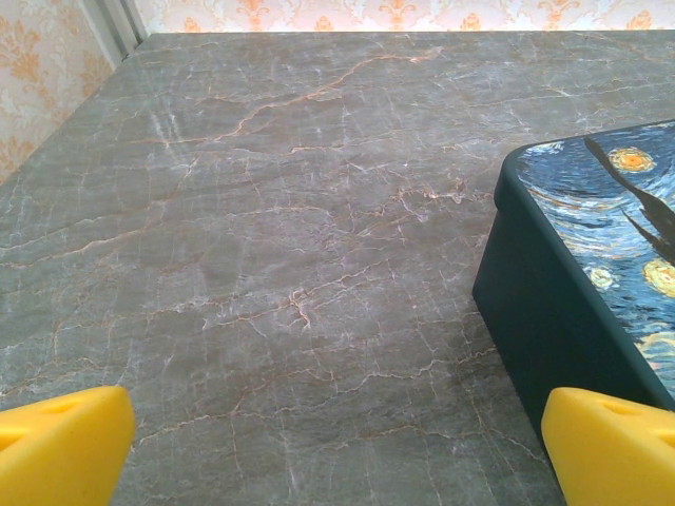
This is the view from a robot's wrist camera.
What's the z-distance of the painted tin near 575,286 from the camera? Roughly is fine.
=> 11 cm
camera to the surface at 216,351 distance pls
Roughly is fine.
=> 19 cm
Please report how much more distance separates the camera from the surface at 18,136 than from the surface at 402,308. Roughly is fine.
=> 16 cm
